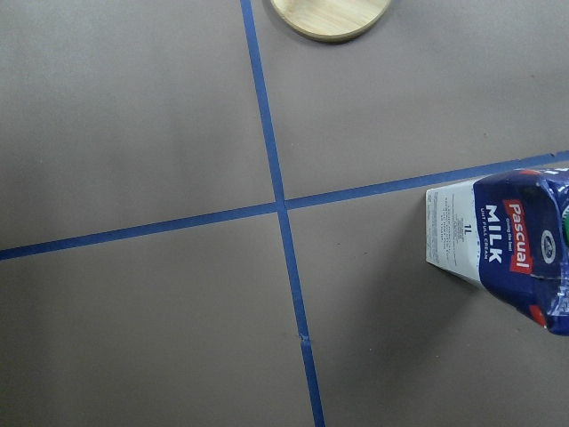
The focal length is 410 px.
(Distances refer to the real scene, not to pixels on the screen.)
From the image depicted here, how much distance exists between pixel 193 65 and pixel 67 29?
131 mm

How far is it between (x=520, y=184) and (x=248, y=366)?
11.53 inches

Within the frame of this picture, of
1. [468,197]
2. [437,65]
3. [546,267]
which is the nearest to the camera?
[546,267]

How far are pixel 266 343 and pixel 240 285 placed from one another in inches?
2.47

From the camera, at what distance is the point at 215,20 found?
39.9 cm

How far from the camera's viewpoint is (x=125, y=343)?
1.344 ft

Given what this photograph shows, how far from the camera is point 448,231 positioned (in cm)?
33.3

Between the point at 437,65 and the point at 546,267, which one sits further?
the point at 437,65

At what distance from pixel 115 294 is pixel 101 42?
0.814ft

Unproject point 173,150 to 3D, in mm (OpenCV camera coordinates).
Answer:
(-108, -64, 404)

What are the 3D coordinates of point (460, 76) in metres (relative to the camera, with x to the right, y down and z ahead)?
(0.166, -0.131, 0.391)

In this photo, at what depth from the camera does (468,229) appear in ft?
0.966

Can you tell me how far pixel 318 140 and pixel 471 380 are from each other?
0.897 ft

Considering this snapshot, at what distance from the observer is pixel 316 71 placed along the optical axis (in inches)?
15.60

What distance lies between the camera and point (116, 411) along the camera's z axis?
41.1 cm

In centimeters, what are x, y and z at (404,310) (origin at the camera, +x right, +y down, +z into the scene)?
(11.5, 9.2, 39.9)

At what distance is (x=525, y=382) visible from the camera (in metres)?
0.395

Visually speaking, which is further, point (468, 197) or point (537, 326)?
point (537, 326)

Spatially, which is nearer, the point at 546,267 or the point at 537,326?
the point at 546,267

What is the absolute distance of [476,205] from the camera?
282 millimetres

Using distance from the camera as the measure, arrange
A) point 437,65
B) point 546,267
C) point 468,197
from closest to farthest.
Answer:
point 546,267, point 468,197, point 437,65

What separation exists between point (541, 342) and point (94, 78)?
502mm

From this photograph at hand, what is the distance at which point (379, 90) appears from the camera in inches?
15.53
